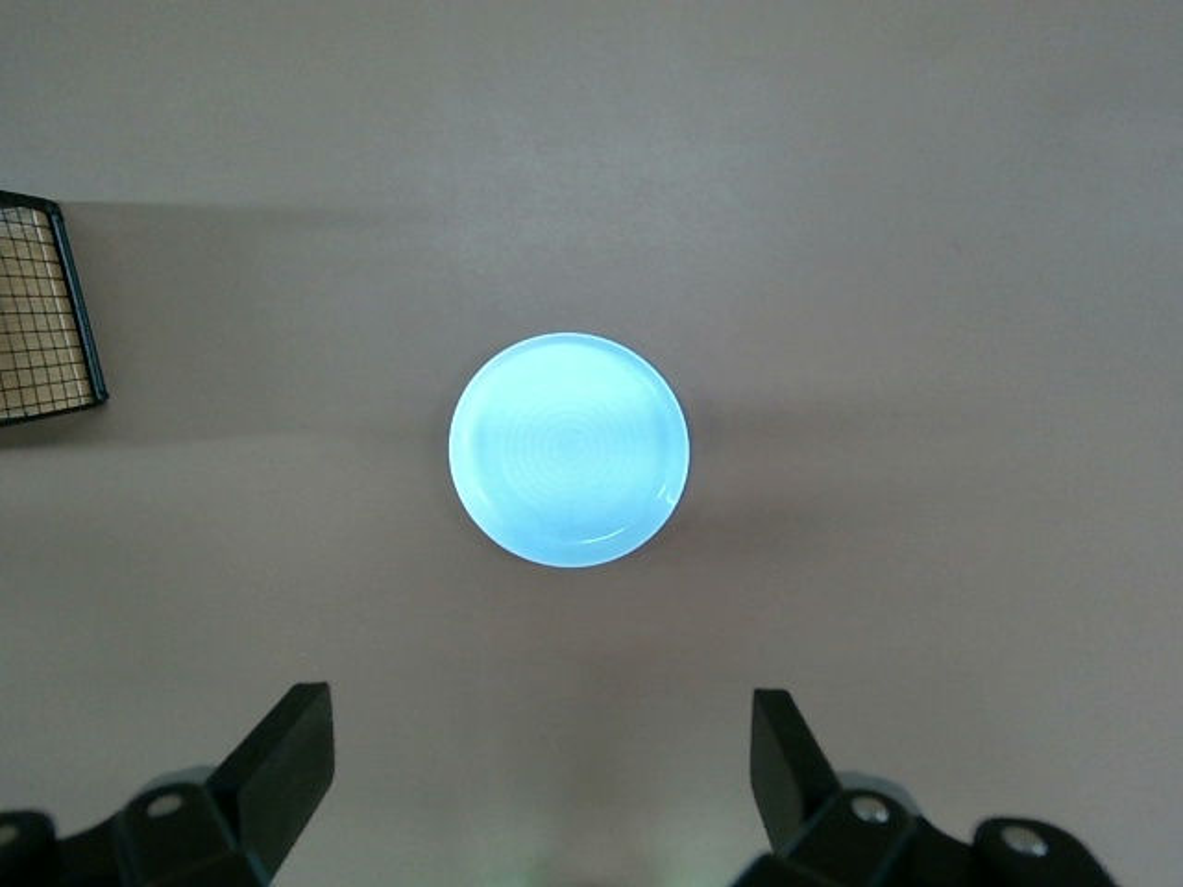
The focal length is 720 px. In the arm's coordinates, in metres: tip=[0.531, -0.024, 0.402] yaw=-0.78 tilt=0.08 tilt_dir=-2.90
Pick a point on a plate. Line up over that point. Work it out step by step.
Plate: at (568, 442)
Going straight down, the gripper lands at: (599, 426)
Offset right in the picture: about -0.026 m
Offset up in the picture: about -0.013 m
Picture right, in the arm's axes = (cos(yaw), sin(yaw)) = (cos(-0.78), sin(-0.78)) = (0.711, -0.703)
Picture up, in the arm's axes = (-sin(yaw), cos(yaw)) = (0.703, 0.711)
Move = offset right * picture right + offset up * picture up = -0.026 * (0.711, -0.703) + (-0.013) * (0.703, 0.711) = (-0.028, 0.009) m
New position = tip + move = (0.531, -0.024) + (-0.028, 0.009) = (0.503, -0.015) m
Length of the move = sqrt((-0.028)^2 + 0.009^2) = 0.029 m
Already lined up (within 0.02 m)? 0.029 >= 0.02, so no
